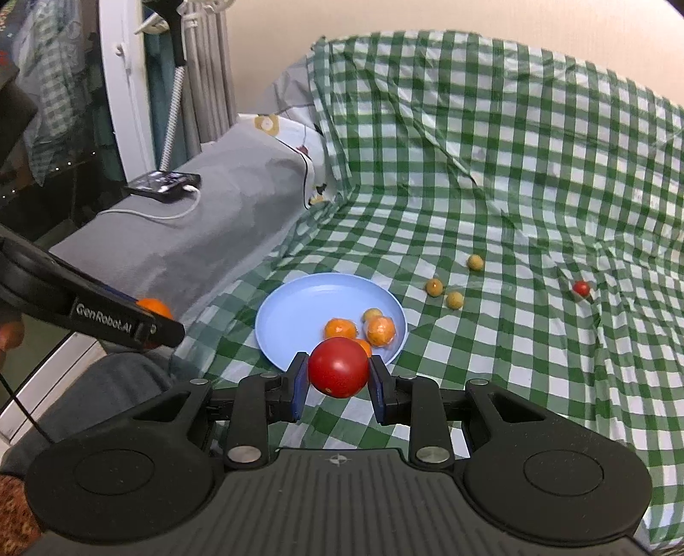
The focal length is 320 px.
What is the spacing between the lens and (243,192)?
517 millimetres

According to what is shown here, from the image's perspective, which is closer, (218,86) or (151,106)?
(151,106)

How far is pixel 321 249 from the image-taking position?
1.891ft

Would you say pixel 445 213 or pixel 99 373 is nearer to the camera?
pixel 99 373

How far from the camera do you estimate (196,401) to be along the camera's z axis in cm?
7.7

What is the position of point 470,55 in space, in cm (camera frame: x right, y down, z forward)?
(28.8, -50.9, 52.9)

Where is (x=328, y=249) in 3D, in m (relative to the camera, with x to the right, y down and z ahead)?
(-0.022, -0.067, 0.577)

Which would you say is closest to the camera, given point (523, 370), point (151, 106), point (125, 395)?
point (125, 395)

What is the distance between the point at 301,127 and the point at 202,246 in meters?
0.431

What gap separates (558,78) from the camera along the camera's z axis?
0.468 meters

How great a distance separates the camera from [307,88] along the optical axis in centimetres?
67.4

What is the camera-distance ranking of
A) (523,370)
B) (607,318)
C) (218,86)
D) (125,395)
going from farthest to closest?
1. (218,86)
2. (607,318)
3. (523,370)
4. (125,395)

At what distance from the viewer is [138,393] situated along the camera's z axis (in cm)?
28.6

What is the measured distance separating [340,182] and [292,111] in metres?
0.234

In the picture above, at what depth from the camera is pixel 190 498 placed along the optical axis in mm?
41

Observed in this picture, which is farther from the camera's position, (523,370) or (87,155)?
(87,155)

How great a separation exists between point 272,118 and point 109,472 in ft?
2.667

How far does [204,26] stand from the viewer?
0.698 m

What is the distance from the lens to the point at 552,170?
56.9 centimetres

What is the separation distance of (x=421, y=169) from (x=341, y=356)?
2.118 ft

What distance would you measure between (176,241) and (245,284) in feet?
0.392

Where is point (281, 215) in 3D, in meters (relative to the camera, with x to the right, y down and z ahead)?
(-0.119, -0.145, 0.638)

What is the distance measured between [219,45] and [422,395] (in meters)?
1.224
